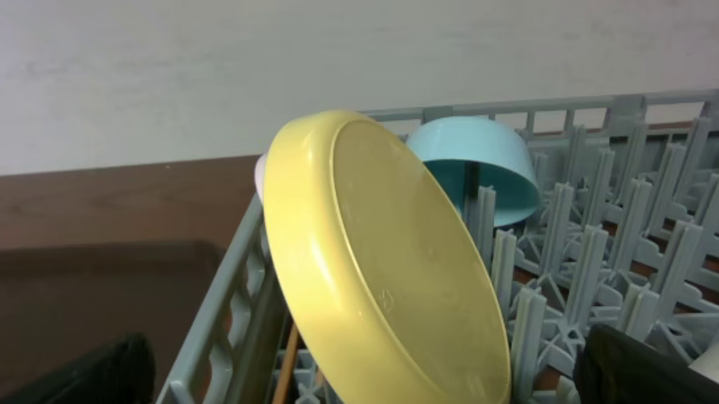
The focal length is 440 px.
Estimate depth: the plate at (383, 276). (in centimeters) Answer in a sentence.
The estimated depth of the plate at (383, 276) from the camera is 16.3 centimeters.
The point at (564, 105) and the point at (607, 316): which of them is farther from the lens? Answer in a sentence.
Seen from the camera, of the point at (564, 105) and the point at (607, 316) the further one is the point at (564, 105).
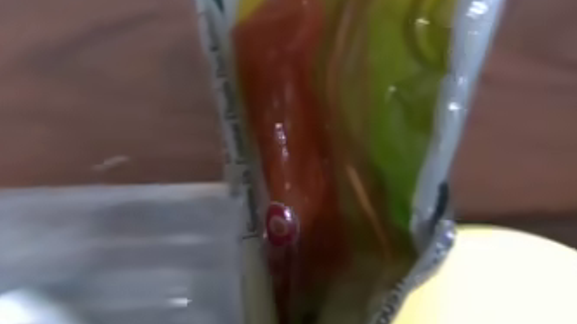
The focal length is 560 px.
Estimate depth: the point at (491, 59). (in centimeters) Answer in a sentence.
The estimated depth of the point at (491, 59) from the camera is 34.7 centimeters.
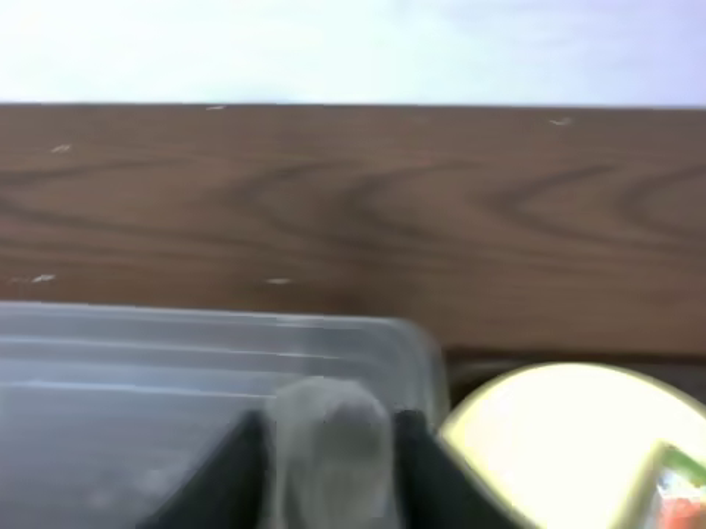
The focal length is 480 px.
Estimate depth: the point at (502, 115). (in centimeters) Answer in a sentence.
The estimated depth of the point at (502, 115) from the camera is 39.3 centimeters.
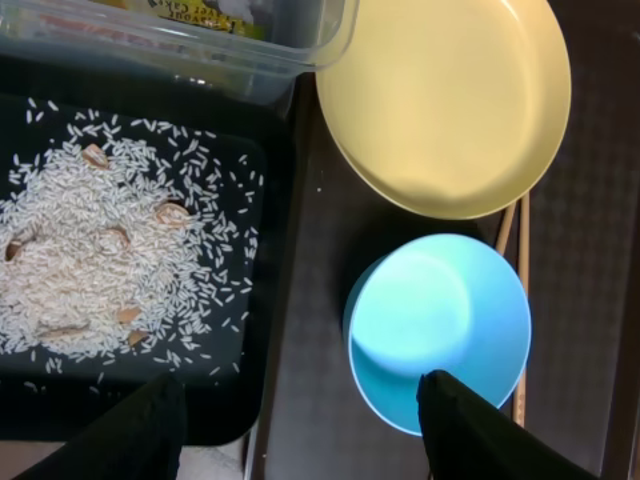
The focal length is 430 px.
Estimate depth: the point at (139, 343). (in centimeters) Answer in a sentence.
The estimated depth of the point at (139, 343) from the camera is 25.4 centimeters.
